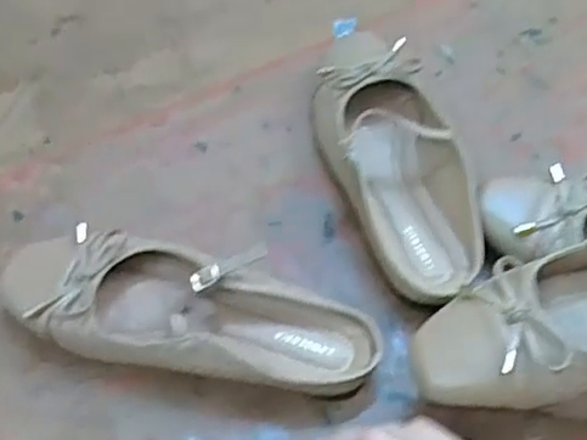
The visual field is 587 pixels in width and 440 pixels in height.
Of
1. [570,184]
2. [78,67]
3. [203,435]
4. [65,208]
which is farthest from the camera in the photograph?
[78,67]

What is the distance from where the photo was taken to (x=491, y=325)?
1.287 feet

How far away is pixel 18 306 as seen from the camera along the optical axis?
457mm

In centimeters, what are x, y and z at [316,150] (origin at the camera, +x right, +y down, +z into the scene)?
(1.8, -5.4, 55.6)

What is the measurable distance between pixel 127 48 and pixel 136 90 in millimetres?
58

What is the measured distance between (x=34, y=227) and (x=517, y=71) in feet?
1.364

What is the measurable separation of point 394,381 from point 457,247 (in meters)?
0.104

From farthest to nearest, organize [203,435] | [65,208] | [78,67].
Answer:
[78,67] → [65,208] → [203,435]

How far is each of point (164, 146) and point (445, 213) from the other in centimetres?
22.7

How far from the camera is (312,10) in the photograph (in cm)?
68.9

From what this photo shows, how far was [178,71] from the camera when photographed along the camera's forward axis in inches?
25.16

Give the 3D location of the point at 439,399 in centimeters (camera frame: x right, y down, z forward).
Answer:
(8.0, 9.8, 39.4)

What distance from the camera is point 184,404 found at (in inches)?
17.85

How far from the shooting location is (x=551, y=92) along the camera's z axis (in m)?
0.612

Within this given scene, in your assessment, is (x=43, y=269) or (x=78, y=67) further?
(x=78, y=67)

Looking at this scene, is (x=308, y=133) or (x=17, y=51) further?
(x=17, y=51)

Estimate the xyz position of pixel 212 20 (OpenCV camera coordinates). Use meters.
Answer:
(-0.077, -0.188, 0.682)

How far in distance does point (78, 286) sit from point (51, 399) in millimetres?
72

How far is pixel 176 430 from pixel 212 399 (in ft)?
0.093

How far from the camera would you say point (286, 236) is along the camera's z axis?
0.522m

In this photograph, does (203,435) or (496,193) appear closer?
(203,435)

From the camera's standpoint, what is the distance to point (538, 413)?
44.7cm

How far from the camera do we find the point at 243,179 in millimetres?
552
